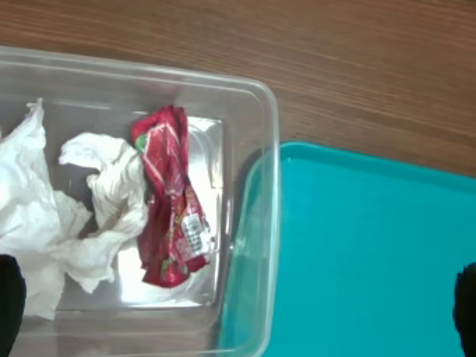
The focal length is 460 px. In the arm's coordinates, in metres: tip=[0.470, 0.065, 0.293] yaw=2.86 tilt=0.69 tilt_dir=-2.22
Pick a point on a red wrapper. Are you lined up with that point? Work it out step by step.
Red wrapper: at (173, 240)
Going straight down, the gripper lands at: (142, 223)
Gap right in the picture ≈ 0.024 m
Gap up in the picture ≈ -0.013 m
Picture right, in the arm's axes = (cos(yaw), sin(yaw)) = (cos(2.86), sin(2.86)) = (-0.961, 0.278)
Picture up, in the arm's axes = (-sin(yaw), cos(yaw)) = (-0.278, -0.961)
Move = gap right × picture right + gap up × picture up = 0.024 × (-0.961, 0.278) + (-0.013) × (-0.278, -0.961) = (-0.019, 0.019) m
Goal = tip + move = (0.470, 0.065) + (-0.019, 0.019) = (0.451, 0.084) m
Distance to move = √((-0.019)² + 0.019²) = 0.027 m
Lined up (within 0.02 m)? 0.027 ≥ 0.02, so no
